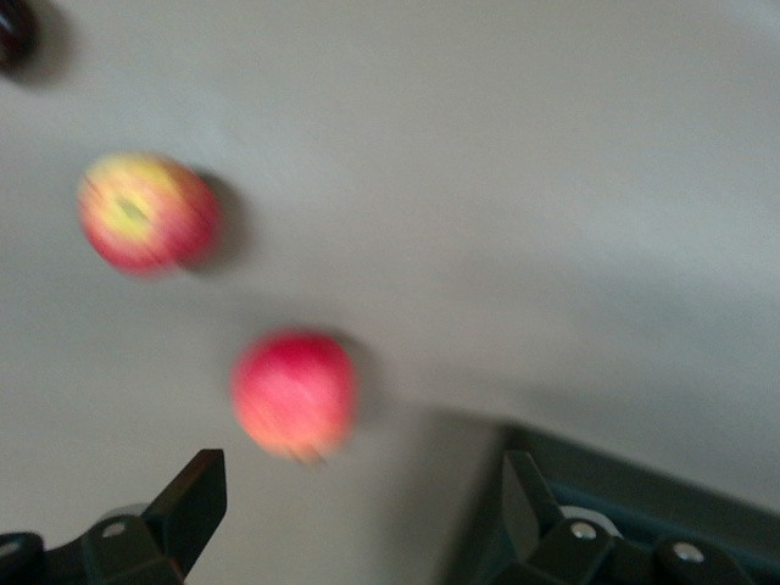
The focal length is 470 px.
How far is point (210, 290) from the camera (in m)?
0.344
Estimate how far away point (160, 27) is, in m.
0.316
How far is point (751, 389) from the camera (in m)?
0.330
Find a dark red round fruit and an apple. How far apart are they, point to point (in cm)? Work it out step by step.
Dark red round fruit: pixel (20, 49), depth ≈ 30.6 cm
Apple: pixel (294, 393), depth ≈ 27.9 cm
Difference in the image plane ≈ 28.6 cm
Depth difference = 30.6 − 27.9 = 2.7 cm
Total distance = √(difference in the image plane² + depth difference²) = √(28.6² + 2.7²) = 28.7 cm
